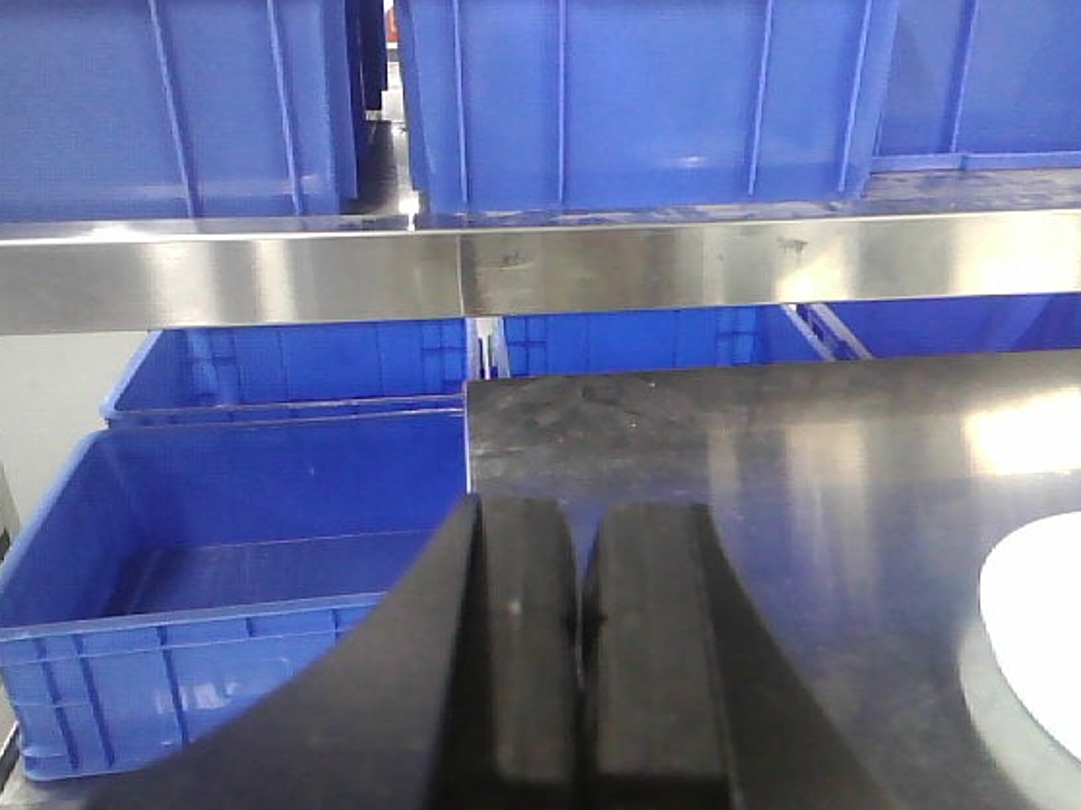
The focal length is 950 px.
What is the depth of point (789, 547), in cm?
46.5
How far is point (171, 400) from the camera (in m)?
1.282
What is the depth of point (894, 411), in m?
0.587
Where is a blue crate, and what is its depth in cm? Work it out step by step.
Pixel: (580, 76)
Opposite edges: (403, 71), (886, 71)
Apparent size = 886 - 403 = 483 px
True size ≈ 31.9 cm
Depth = focal length · true size / apparent size = 950 · 31.9 / 483 = 62.7 cm
